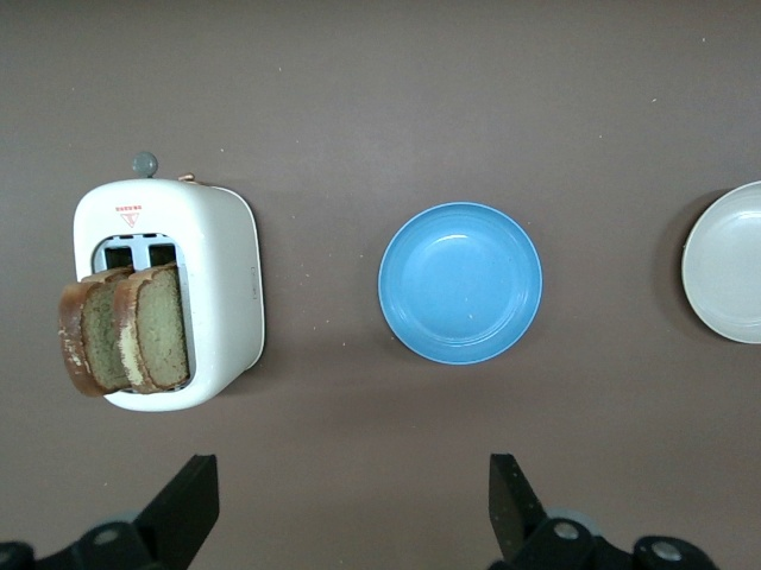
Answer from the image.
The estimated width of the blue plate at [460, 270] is 19.8 centimeters.
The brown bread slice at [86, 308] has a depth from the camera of 36.3 centimeters.
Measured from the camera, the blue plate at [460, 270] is 57.3 centimeters away.
